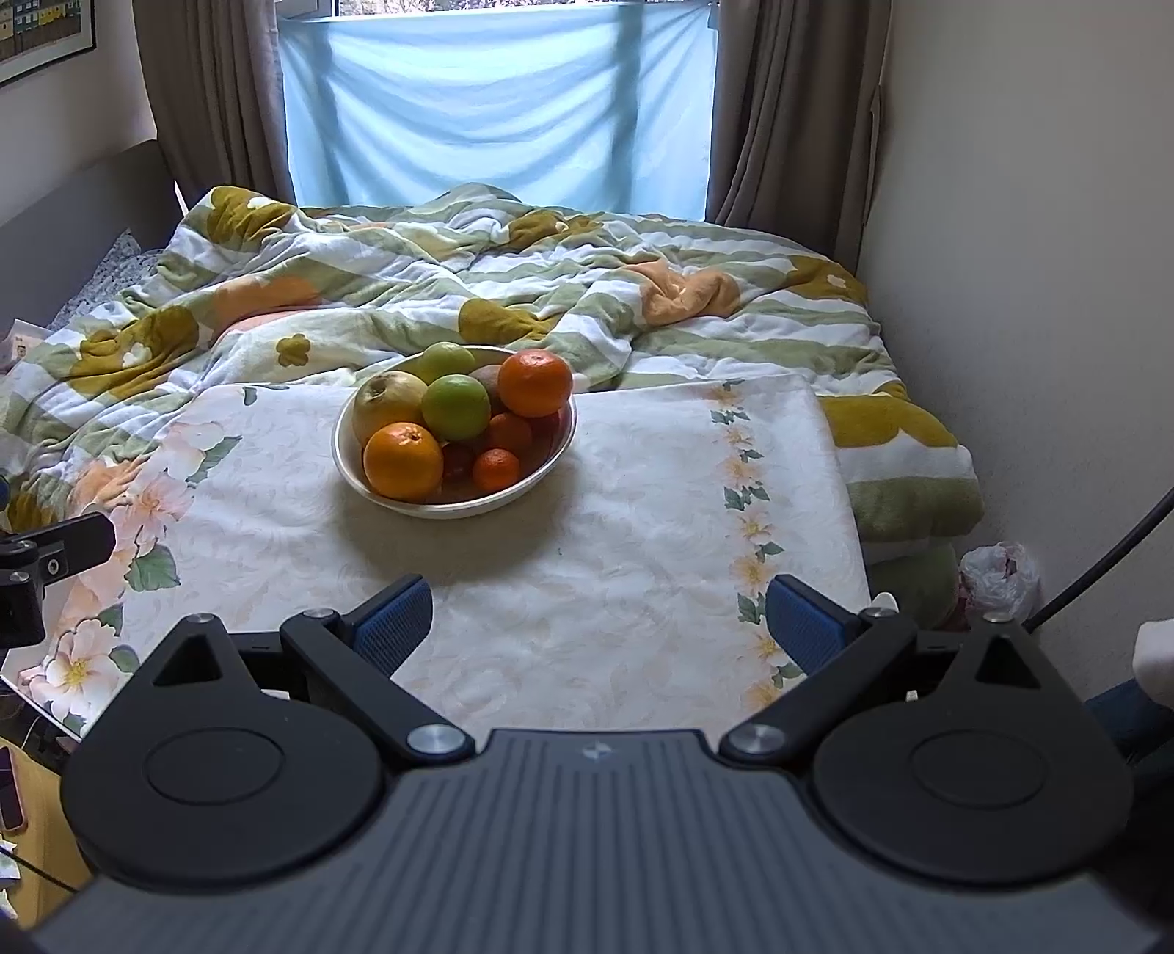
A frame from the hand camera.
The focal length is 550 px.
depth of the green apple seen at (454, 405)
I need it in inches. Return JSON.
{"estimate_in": 15}

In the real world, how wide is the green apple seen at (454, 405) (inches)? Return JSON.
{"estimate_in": 2}

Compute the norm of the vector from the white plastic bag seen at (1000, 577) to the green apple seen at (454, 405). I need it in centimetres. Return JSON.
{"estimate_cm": 80}

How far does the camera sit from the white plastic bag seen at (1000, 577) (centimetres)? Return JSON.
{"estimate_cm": 65}

